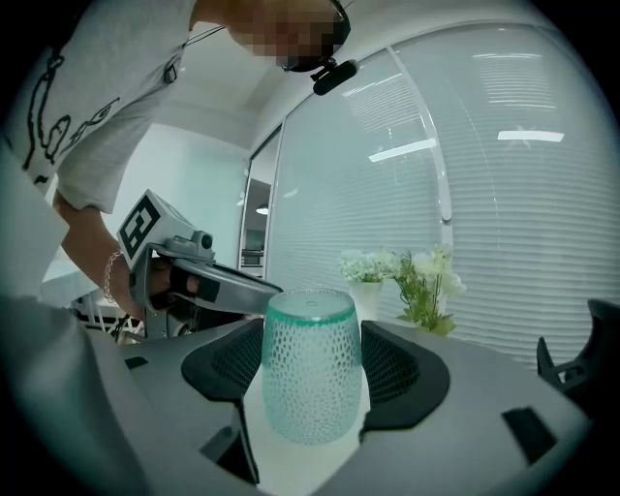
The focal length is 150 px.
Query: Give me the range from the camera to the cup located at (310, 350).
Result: 2.6 inches from the camera.
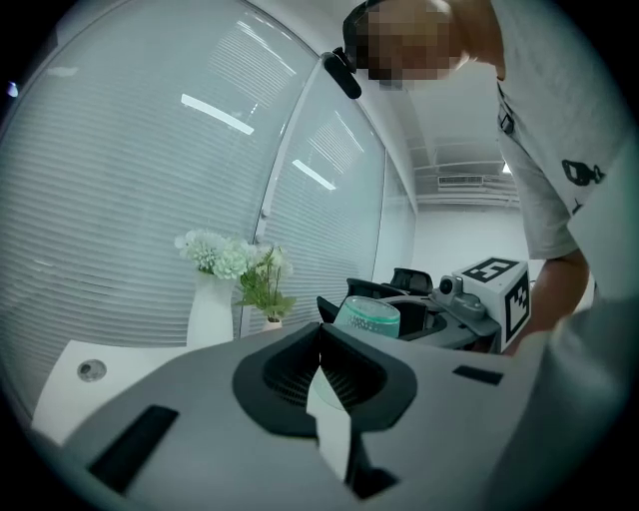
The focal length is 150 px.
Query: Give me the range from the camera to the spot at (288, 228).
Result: 24.1 inches from the camera.
